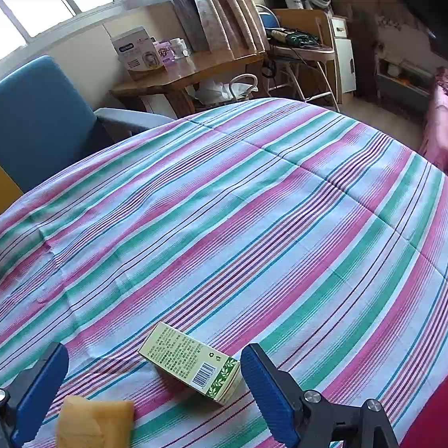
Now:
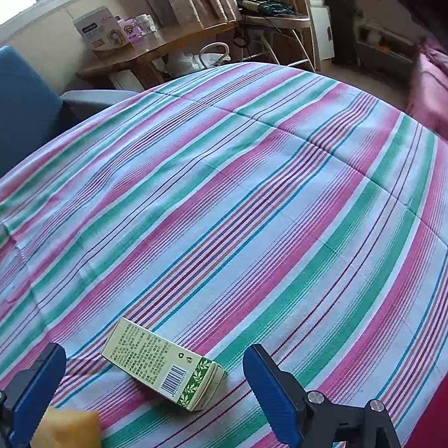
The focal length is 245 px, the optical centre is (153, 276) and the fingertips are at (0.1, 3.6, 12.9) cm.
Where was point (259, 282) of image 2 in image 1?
[277, 301]
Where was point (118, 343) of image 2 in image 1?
[155, 343]
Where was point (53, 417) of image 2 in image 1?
[85, 406]
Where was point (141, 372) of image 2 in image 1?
[175, 368]
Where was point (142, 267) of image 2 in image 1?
[176, 282]
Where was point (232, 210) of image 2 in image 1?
[256, 238]
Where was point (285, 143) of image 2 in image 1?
[306, 181]
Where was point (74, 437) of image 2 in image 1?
[113, 421]
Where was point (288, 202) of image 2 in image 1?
[305, 235]
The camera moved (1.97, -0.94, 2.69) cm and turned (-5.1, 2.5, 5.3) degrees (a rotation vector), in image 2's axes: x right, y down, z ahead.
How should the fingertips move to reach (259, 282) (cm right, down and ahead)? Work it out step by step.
In image 1: (277, 301)
Lens distortion: noticeable, but triangulation still works here
Corrected for the turn = (277, 301) rotated by (5.1, -2.5, -5.3) degrees = (264, 268)
Parallax in y = 268 − 282 = -14 px
Pixels from centre = 268 − 276 = -8 px
Depth = (focal length × move down − pixels from centre × move ahead) ÷ parallax = (245 × (-0.94) − (-8) × 2.69) ÷ (-14) = (-230.3 − (-21.52)) ÷ (-14) = -208.78 ÷ (-14) = 14.9 cm
Right of the camera ≈ 6.9 cm
Down from the camera ≈ 0.4 cm
From the fingertips = (right, down, depth) − fingertips = (6.9, 0.4, 14.9) − (0.1, 3.6, 12.9) = (6.8, -3.2, 2.0) cm
Between the fingers? no
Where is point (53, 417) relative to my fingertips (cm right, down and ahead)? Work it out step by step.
In image 1: (85, 406)
Lens distortion: too large to triangulate
Estimated depth ≈ 14.0 cm
Right of the camera ≈ -7.0 cm
Down from the camera ≈ 9.8 cm
From the fingertips = (right, down, depth) − fingertips = (-7.0, 9.8, 14.0) − (0.1, 3.6, 12.9) = (-7.1, 6.2, 1.1) cm
Between the fingers? no
